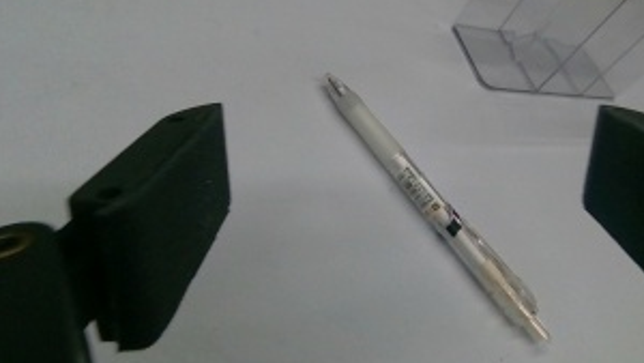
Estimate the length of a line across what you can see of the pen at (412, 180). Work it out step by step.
Physical span ≈ 14.8 cm
Endpoints: (326, 80), (547, 337)
Apparent span = √((547 - 326)² + (337 - 80)²) = 339 px
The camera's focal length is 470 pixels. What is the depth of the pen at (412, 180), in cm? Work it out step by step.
Depth = focal length × physical span / apparent span = 470 × 14.8 / 339 = 20.5 cm
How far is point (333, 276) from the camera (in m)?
0.173
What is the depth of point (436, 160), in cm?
23.1
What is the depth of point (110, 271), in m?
0.064
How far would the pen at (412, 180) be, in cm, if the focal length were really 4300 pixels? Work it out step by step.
Depth = focal length × physical span / apparent span = 4300 × 14.8 / 339 = 187.7 cm
